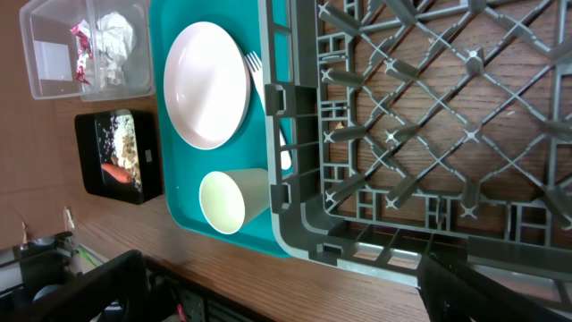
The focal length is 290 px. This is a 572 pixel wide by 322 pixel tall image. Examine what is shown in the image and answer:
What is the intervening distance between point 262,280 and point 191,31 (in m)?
0.396

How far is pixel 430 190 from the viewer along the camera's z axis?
0.942ft

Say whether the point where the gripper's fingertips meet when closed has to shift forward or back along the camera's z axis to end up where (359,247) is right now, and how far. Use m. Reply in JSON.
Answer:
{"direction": "forward", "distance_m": 0.180}

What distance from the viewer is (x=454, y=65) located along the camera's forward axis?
26.5cm

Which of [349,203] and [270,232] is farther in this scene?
[270,232]

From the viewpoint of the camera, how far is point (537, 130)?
237 millimetres

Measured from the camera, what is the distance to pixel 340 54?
313 mm

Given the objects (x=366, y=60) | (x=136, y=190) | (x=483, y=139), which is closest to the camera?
(x=483, y=139)

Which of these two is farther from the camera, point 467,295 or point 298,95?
point 298,95

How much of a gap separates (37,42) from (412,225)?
831 mm

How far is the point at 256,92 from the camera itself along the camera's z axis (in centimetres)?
40.0

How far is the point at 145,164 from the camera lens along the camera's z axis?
1.801ft

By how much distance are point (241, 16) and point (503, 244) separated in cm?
39.3

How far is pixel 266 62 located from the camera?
0.864 ft

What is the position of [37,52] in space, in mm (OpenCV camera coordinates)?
(-552, -241, 645)

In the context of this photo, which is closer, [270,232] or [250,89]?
[250,89]

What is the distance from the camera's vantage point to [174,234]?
579mm

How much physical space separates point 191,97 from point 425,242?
0.394 metres

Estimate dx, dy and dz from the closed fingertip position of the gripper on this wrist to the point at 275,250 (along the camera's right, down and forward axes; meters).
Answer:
(-0.010, 0.094, 0.315)

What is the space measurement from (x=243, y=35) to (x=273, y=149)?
21.1cm

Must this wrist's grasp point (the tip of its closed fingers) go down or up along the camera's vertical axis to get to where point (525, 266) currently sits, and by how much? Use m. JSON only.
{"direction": "down", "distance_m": 0.045}

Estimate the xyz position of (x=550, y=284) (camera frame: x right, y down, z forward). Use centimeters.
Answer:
(18.5, 8.7, 19.9)

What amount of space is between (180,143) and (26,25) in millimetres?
461

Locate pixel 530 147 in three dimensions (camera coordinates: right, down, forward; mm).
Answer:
(195, -10, 226)

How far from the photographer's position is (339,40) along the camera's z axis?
32.0 centimetres

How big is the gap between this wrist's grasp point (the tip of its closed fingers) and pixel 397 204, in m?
0.155

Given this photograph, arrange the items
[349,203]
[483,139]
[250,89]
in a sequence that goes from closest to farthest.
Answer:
[483,139], [349,203], [250,89]
